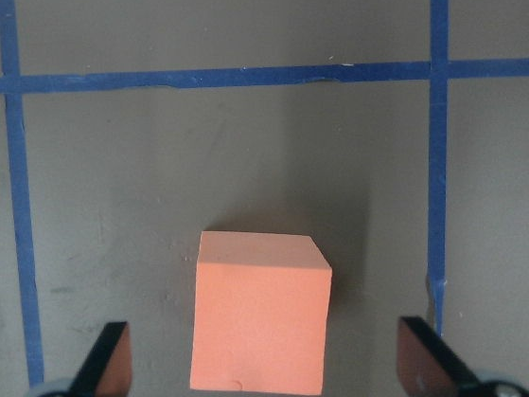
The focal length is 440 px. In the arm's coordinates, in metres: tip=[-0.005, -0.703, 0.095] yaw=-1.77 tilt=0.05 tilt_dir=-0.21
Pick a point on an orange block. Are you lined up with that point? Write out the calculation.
Orange block: pixel (262, 283)
Going straight down, the gripper lands at: (256, 299)
Offset right in the picture: about 0.003 m
Offset up in the picture: about 0.008 m
Picture right, in the arm's axes = (cos(yaw), sin(yaw)) = (cos(-1.77), sin(-1.77)) = (-0.198, -0.980)
Picture up, in the arm's axes = (-sin(yaw), cos(yaw)) = (0.980, -0.198)
Move = offset right * picture right + offset up * picture up = 0.003 * (-0.198, -0.980) + 0.008 * (0.980, -0.198) = (0.007, -0.005) m
New position = tip + move = (-0.005, -0.703) + (0.007, -0.005) = (0.002, -0.708) m
Length of the move = sqrt(0.007^2 + (-0.005)^2) = 0.009 m
Lined up (within 0.02 m)? 0.009 < 0.02, so yes
